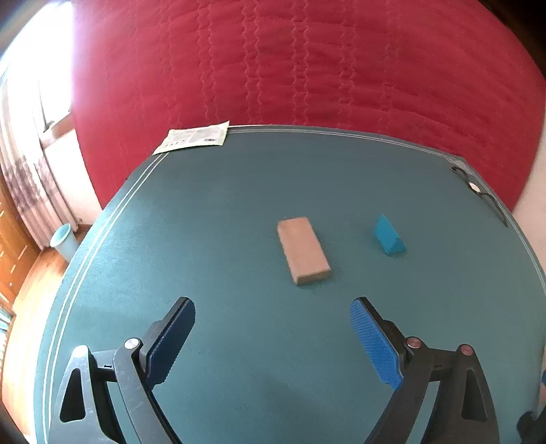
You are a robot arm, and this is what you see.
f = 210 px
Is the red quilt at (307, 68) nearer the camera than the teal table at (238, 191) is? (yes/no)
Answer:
no
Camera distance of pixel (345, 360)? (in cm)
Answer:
12.1
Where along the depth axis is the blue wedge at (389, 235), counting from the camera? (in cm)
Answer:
17.1
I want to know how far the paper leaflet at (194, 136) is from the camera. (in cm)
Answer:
36.4
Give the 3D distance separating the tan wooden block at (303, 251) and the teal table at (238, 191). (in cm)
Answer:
12.3
